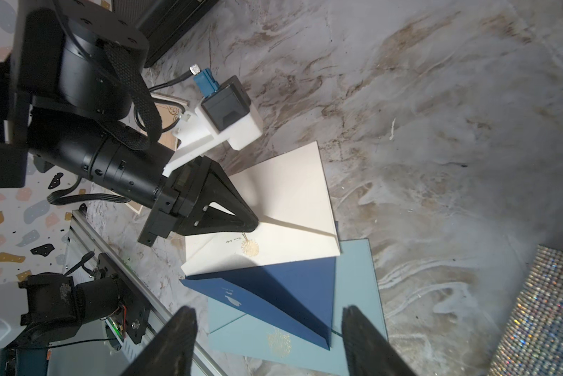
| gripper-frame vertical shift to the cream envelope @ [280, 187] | Down: 3.8 cm. |
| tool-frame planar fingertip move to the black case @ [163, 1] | Left: 15.6 cm, up: 15.1 cm. |
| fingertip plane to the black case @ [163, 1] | 34.6 cm. |
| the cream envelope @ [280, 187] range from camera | 27.0 cm. |
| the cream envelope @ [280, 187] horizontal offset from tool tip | Right: 1.0 cm. |
